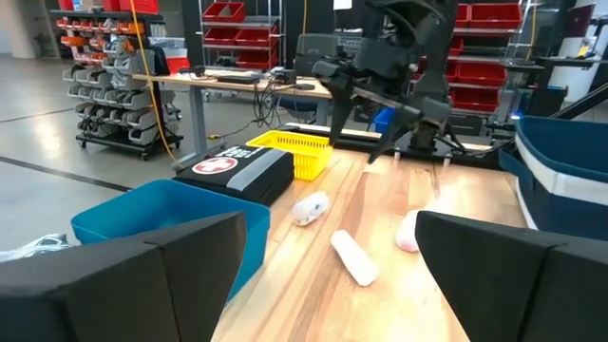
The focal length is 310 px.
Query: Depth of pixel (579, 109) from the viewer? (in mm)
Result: I'd say 570 millimetres.
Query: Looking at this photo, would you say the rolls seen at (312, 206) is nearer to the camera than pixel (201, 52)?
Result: yes
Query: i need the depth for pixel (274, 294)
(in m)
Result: Its depth is about 0.324 metres.
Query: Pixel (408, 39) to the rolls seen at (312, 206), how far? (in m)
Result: Best guess: 0.253 metres.
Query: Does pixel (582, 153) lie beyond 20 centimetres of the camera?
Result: yes
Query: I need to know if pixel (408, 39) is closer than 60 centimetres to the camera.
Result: yes
